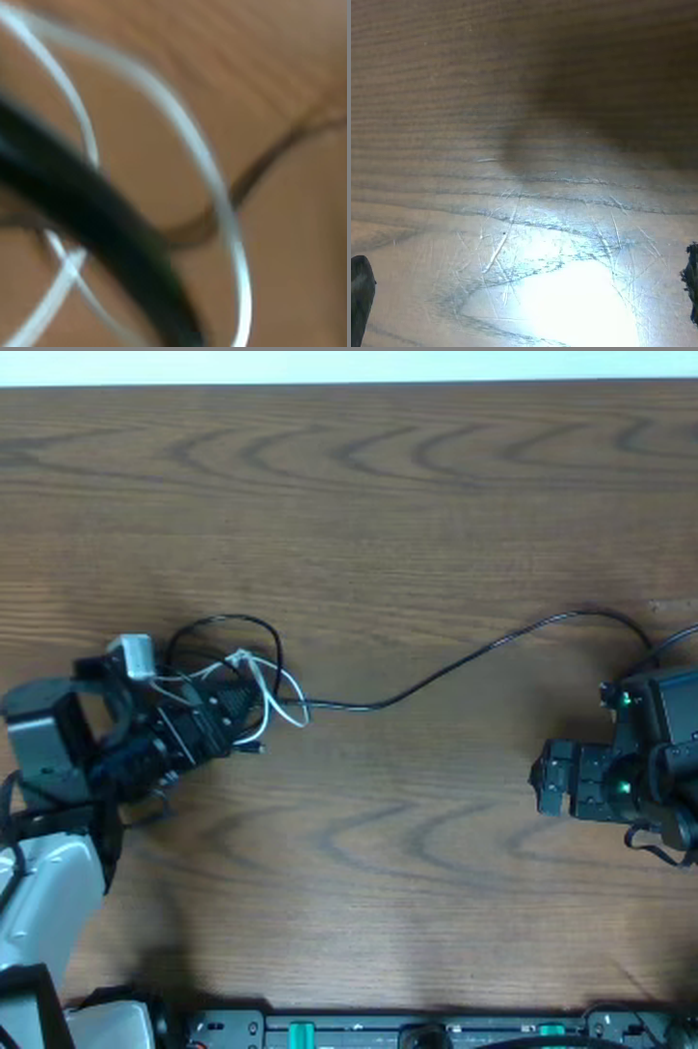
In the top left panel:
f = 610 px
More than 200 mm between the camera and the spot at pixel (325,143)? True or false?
True.
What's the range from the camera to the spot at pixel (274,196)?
34.0 cm.
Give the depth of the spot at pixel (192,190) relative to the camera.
27.5 cm.
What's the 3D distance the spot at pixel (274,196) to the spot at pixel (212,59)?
8.7 cm.
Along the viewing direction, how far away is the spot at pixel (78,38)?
22.6 cm.
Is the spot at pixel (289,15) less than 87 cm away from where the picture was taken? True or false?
True.
